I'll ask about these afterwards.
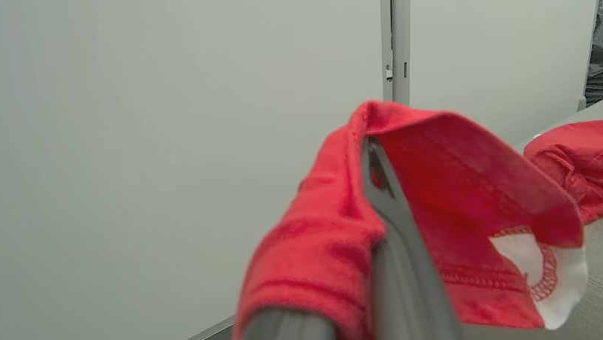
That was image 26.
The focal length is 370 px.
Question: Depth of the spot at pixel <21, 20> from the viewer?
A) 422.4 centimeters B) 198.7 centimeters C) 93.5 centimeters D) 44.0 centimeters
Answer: D

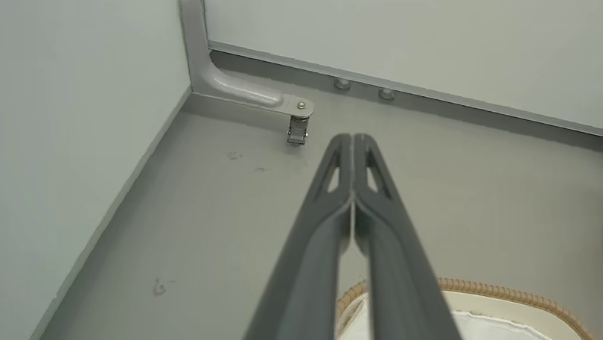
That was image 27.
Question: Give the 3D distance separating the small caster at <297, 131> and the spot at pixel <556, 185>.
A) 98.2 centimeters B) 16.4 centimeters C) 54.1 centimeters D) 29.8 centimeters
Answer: C

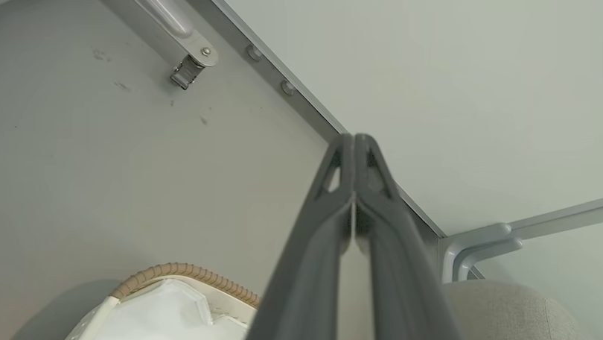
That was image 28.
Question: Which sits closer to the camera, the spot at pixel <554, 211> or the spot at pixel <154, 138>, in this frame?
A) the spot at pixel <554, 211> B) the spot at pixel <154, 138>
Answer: B

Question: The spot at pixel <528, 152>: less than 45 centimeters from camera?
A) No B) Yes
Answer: A

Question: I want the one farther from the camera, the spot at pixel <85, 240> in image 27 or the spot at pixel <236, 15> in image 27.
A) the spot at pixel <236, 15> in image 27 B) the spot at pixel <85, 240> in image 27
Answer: A

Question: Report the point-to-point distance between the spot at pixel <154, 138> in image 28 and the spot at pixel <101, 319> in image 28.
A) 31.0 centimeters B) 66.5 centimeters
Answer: A

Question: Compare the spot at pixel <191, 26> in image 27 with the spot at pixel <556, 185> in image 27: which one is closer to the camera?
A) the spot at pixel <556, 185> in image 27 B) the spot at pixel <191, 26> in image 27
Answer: B

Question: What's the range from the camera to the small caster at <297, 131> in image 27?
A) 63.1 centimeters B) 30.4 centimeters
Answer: A

